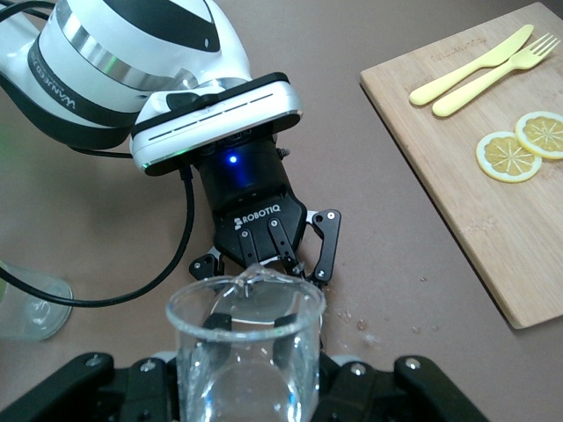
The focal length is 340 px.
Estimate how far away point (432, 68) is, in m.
0.408
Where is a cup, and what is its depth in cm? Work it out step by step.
Location: (251, 364)
Endpoints: (178, 343), (318, 343)
Span in pixels = 318 - 178 = 140 px
Actual span: about 5.2 cm
Distance from the camera = focal length * actual span / span in pixels = 340 * 5.2 / 140 = 12.6 cm
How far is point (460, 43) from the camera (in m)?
0.417
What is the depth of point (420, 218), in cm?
35.2
